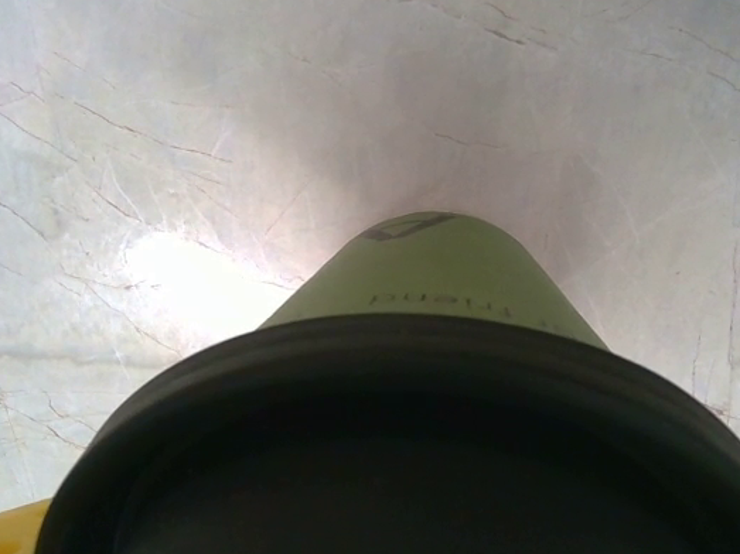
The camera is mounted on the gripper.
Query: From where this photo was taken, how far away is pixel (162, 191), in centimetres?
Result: Depth: 16.0 cm.
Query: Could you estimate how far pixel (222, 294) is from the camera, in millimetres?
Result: Approximately 169 mm.
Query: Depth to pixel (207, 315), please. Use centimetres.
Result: The depth is 17.3 cm.
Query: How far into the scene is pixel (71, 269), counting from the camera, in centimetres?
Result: I'd estimate 17.3 cm.
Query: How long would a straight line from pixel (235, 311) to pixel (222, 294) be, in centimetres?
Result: It's about 0.6 cm.
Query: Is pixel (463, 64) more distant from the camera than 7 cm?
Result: Yes.
